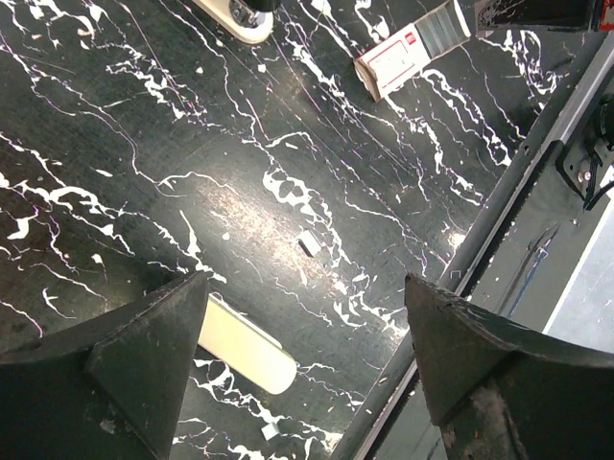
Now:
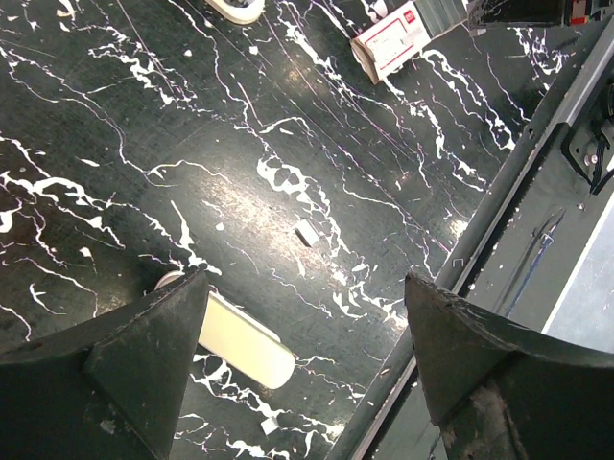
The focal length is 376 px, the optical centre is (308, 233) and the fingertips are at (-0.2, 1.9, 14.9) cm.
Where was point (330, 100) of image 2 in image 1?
[333, 116]
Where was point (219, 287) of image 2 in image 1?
[223, 295]
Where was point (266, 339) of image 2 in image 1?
[268, 346]
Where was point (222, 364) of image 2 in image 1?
[225, 370]
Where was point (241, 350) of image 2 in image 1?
[243, 355]
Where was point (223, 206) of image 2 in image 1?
[229, 216]
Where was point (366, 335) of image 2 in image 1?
[365, 344]
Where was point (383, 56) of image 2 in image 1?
[385, 75]
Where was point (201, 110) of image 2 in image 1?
[211, 124]
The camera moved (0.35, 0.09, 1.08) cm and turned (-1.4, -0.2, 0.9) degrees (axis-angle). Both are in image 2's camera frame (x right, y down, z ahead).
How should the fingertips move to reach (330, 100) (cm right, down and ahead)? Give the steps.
Match in image 1: (333, 116)
Lens distortion: small
Corrected for the turn = (333, 116) rotated by (1.4, 0.2, -0.9) degrees = (333, 105)
Parallax in y = 105 − 100 = 5 px, too small to triangulate
Depth ≈ 30.9 cm
Right of the camera ≈ 1.8 cm
Down from the camera ≈ -11.1 cm
From the fingertips = (right, down, depth) − fingertips = (1.8, -11.1, 30.9) − (-0.2, 1.9, 14.9) = (2.0, -13.0, 16.0) cm
Between the fingers? no
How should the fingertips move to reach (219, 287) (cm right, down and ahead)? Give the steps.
Match in image 1: (223, 295)
Lens distortion: small
Corrected for the turn = (223, 295) rotated by (1.4, 0.2, -0.9) degrees = (226, 287)
Parallax in x = 226 − 219 = 7 px, too small to triangulate
Depth ≈ 28.3 cm
Right of the camera = (x − centre x) × depth / focal length = (219 − 308) × 28.3 / 376 = -6.7 cm
Down from the camera = (y − centre y) × depth / focal length = (287 − 233) × 28.3 / 376 = 4.1 cm
From the fingertips = (right, down, depth) − fingertips = (-6.7, 4.1, 28.3) − (-0.2, 1.9, 14.9) = (-6.5, 2.2, 13.4) cm
Between the fingers? no
